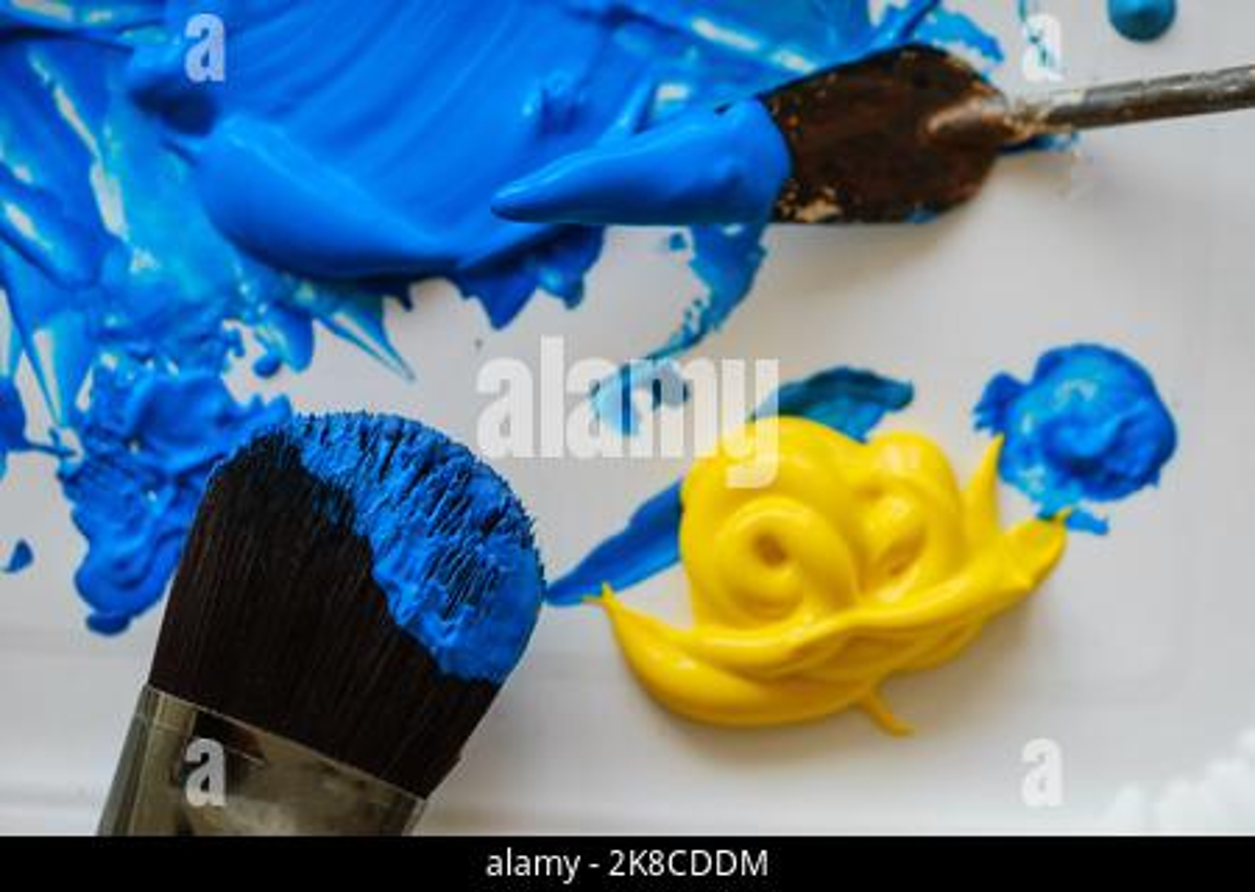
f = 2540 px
Ignore everything else; how wide is the paintbrush seen at x=330, y=634? I need it in centimetres.

3.3 cm

I'm about to grab the black bristle seen at x=308, y=625. How wide is it? I need it in centimetres.

3.5 cm

Straight-line distance, the yellow paint swirl seen at x=826, y=575 to the black bristle seen at x=308, y=625? I need it in centimetres.

5.3 cm

Would you say the yellow paint swirl seen at x=826, y=575 is wider than 3 cm? (Y/N)

Y

What's the z-distance of the black bristle seen at x=308, y=625 from the camera? I need it in centimetres.

24.1 cm

